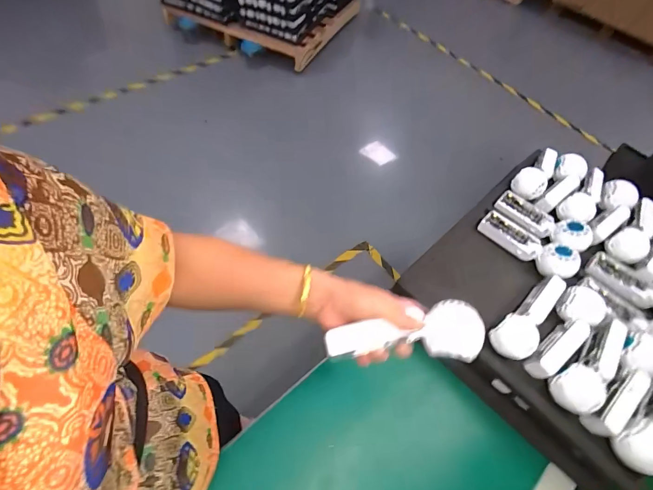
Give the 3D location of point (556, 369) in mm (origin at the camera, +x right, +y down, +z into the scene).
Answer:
(337, 182, 495)

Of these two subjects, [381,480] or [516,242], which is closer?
[381,480]

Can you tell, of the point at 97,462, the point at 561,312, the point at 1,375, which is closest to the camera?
the point at 1,375

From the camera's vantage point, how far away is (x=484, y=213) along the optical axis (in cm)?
67.4

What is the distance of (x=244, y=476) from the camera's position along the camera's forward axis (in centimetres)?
51.3

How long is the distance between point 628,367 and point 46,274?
688mm

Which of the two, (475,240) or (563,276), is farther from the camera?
(475,240)

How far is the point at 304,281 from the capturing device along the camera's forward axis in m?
0.375

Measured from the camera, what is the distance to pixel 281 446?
537 millimetres

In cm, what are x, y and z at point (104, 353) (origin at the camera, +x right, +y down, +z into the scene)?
(-12.2, 5.9, 18.6)

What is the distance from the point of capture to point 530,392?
0.504 m

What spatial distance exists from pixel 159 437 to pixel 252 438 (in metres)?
0.198

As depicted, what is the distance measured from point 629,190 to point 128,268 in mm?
885

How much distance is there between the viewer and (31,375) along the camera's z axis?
0.472ft

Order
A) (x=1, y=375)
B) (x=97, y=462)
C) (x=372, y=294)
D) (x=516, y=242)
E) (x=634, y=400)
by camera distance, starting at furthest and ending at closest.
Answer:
(x=516, y=242) → (x=634, y=400) → (x=372, y=294) → (x=97, y=462) → (x=1, y=375)

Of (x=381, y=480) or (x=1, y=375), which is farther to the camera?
(x=381, y=480)

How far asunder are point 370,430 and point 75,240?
51.7cm

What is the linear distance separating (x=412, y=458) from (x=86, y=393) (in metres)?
0.507

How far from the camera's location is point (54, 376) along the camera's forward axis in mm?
150

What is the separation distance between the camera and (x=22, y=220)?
5.75 inches

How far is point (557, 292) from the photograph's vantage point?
0.563m

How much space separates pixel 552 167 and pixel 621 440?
0.528 m

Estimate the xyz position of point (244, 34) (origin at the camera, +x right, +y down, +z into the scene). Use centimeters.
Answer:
(-58.9, -151.8, 244.1)
